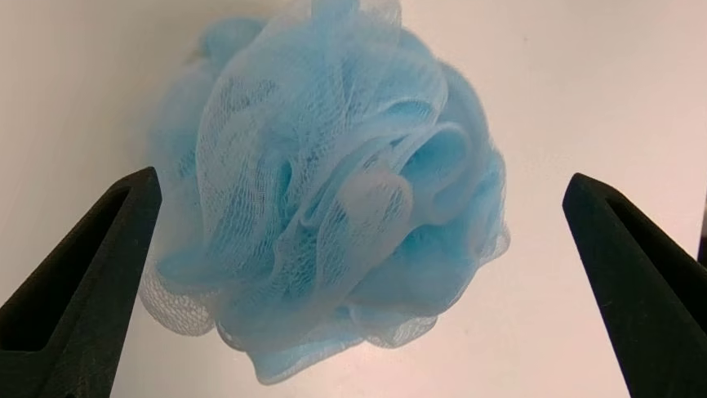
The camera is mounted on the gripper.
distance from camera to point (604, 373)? Around 38.6 centimetres.
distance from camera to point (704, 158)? Around 40.5 centimetres.
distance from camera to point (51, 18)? Around 32.2 centimetres.
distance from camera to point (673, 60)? Around 40.2 centimetres.
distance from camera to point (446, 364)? Around 36.3 centimetres.
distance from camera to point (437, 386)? Around 36.2 centimetres.
